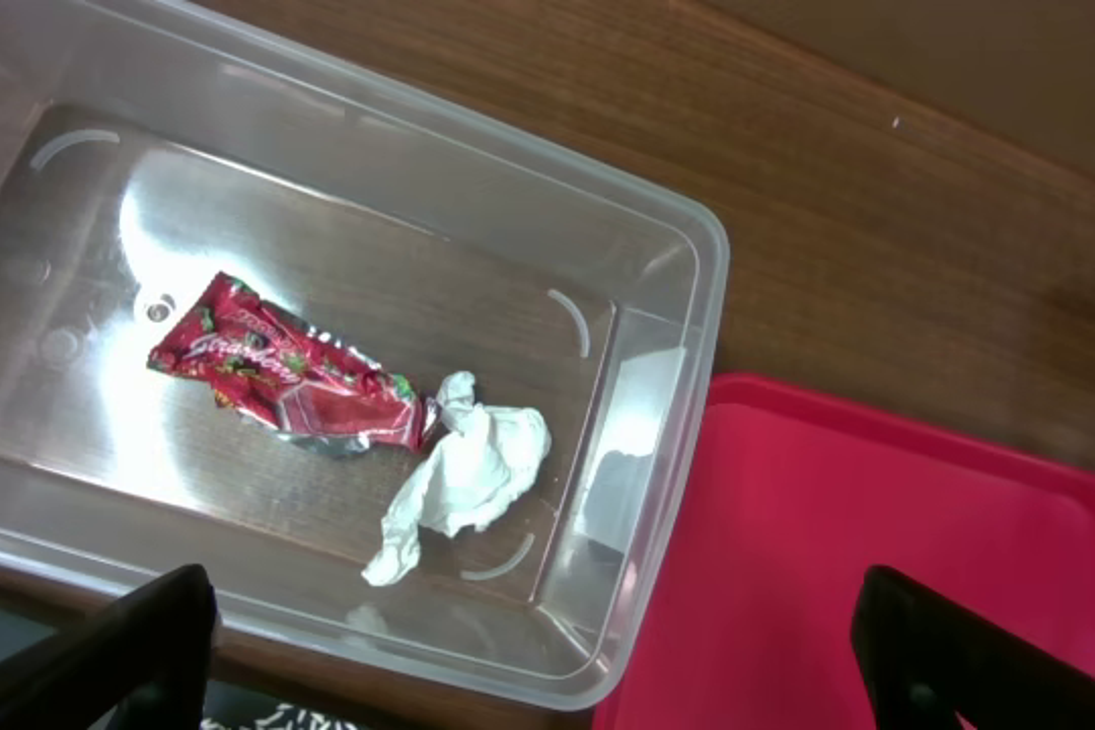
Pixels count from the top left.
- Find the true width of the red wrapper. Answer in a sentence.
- It measures about 4.7 cm.
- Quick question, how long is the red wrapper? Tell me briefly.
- 11.3 cm end to end.
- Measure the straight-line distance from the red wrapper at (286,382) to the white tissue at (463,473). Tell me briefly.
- 8.6 cm or so.
